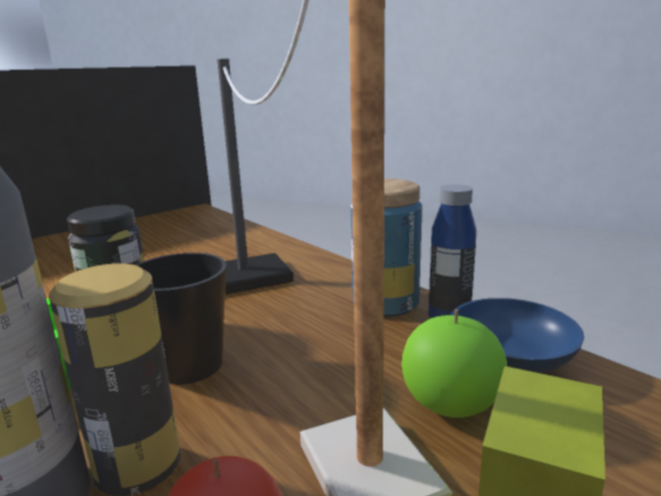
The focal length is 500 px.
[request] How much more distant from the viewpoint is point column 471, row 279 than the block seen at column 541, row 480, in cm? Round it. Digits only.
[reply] 26
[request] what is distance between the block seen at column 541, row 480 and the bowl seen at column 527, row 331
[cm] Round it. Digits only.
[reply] 25
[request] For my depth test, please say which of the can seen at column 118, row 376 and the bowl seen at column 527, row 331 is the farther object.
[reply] bowl
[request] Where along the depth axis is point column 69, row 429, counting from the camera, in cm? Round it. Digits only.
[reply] 29
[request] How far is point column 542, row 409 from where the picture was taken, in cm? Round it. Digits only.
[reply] 25
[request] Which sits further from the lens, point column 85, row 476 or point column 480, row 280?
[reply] point column 480, row 280
